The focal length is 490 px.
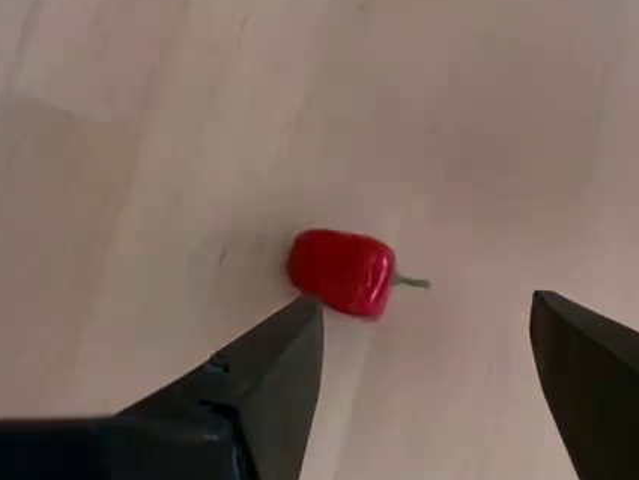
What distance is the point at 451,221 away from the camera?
7.30 inches

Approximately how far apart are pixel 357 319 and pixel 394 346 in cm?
1.8

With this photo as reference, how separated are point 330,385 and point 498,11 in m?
0.161

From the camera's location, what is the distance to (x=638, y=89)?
0.632ft

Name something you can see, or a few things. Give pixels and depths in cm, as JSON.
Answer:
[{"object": "tiny red toy pepper", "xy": [343, 271], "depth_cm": 15.8}]

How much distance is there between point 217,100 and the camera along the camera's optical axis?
18.2 centimetres

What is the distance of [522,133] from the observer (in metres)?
0.189

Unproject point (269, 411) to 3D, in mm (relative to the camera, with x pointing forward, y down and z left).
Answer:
(73, 25, 7)

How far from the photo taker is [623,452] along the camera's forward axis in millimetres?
69

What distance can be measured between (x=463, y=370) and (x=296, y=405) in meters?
0.116

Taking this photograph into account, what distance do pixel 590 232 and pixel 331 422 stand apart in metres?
0.126

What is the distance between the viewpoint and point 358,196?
184mm

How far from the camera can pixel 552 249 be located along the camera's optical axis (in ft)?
0.615

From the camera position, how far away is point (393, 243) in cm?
18.4

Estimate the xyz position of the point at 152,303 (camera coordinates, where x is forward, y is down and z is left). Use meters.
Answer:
(0.178, 0.022, 0.057)
